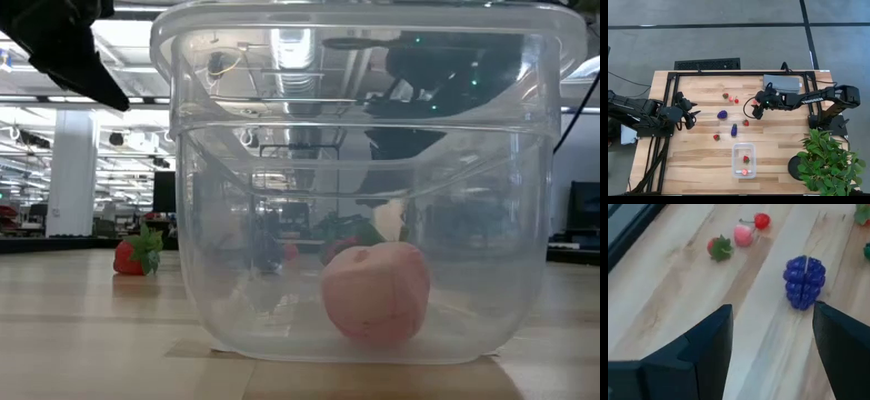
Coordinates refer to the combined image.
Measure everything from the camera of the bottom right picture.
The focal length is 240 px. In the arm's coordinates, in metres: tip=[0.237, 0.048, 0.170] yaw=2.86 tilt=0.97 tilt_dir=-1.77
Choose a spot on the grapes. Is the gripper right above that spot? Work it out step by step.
Grapes: pixel (805, 281)
Spot straight below the gripper: (780, 388)
Offset right in the image ≈ 0.038 m
Offset up in the image ≈ 0.104 m
Image right, in the arm's axes = (cos(yaw), sin(yaw)) = (cos(2.86), sin(2.86)) = (-0.961, 0.278)
Image up, in the arm's axes = (-sin(yaw), cos(yaw)) = (-0.278, -0.961)
Move = offset right * image right + offset up * image up = 0.038 * (-0.961, 0.278) + 0.104 * (-0.278, -0.961) = (-0.065, -0.089) m
New position = tip + move = (0.237, 0.048) + (-0.065, -0.089) = (0.172, -0.041) m
Distance to move = sqrt((-0.065)^2 + (-0.089)^2) = 0.110 m
Lined up (within 0.02 m)? 0.110 >= 0.02, so no
